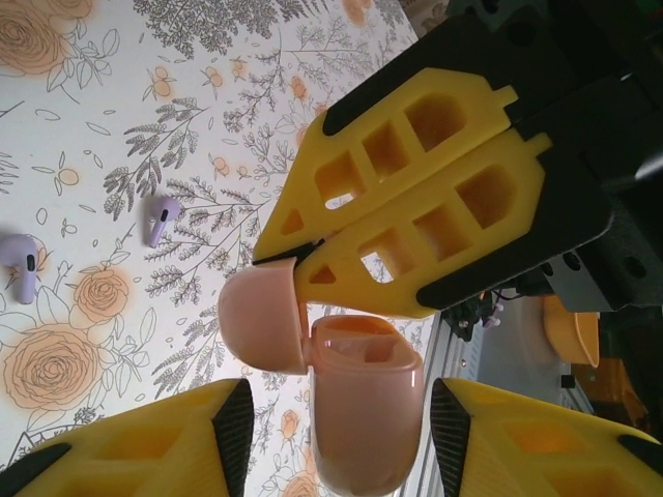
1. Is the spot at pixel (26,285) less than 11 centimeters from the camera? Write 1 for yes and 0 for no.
0
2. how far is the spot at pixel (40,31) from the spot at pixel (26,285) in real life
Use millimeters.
139 millimeters.
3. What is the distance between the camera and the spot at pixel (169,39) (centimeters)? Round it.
28 centimeters.
